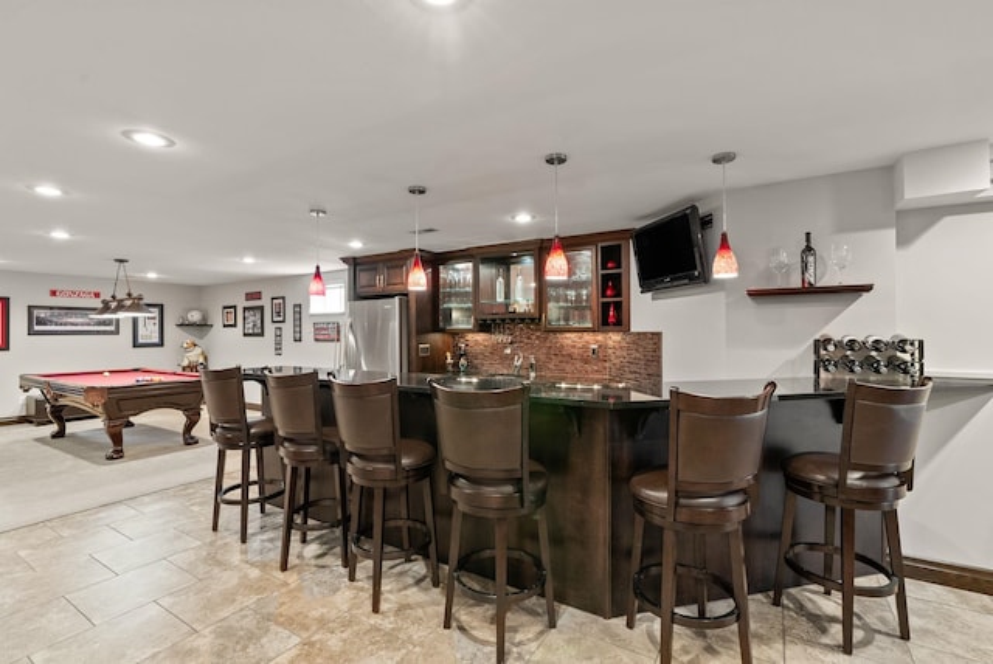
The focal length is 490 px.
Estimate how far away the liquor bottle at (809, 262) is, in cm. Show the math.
Opposite edges: (808, 231), (808, 287)
Actual span ≈ 35.3 cm
Span in the image = 287 − 231 = 56 px
Depth = focal length × actual span ÷ span in the image = 490 × 35.3 ÷ 56 = 308.9 cm
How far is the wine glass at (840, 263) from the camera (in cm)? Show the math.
Opposite edges: (841, 243), (840, 284)
Actual span ≈ 25.4 cm
Span in the image = √((841 − 840)² + (284 − 243)²) = 41 px
Depth = focal length × actual span ÷ span in the image = 490 × 25.4 ÷ 41 = 303.6 cm
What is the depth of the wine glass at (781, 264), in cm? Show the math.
Opposite edges: (779, 248), (779, 286)
Actual span ≈ 24.8 cm
Span in the image = 286 − 248 = 38 px
Depth = focal length × actual span ÷ span in the image = 490 × 24.8 ÷ 38 = 319.8 cm
